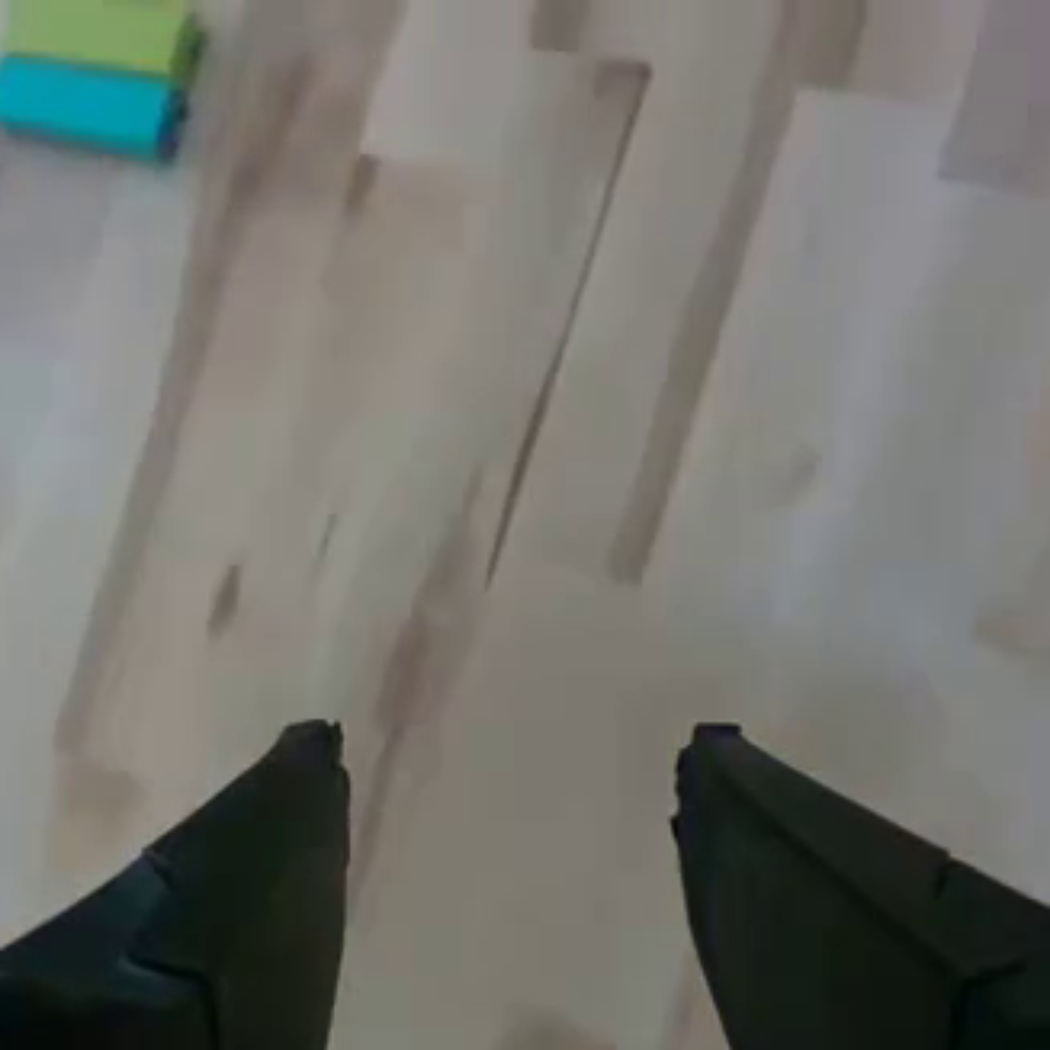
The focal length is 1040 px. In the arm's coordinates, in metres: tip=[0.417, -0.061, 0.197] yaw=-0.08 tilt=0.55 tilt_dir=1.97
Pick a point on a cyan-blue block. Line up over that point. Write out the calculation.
Cyan-blue block: at (85, 107)
Spot straight below the gripper: (647, 740)
Gap right in the picture ≈ -0.184 m
Gap up in the picture ≈ 0.219 m
Picture right, in the arm's axes = (cos(yaw), sin(yaw)) = (cos(-0.08), sin(-0.08)) = (0.997, -0.080)
Picture up, in the arm's axes = (-sin(yaw), cos(yaw)) = (0.080, 0.997)
Move = gap right * picture right + gap up * picture up = -0.184 * (0.997, -0.080) + 0.219 * (0.080, 0.997) = (-0.166, 0.233) m
Target = tip + move = (0.417, -0.061) + (-0.166, 0.233) = (0.251, 0.172) m
Length of the move = sqrt((-0.166)^2 + 0.233^2) = 0.286 m
Lined up before the move (within 0.02 m)? 0.286 >= 0.02, so no
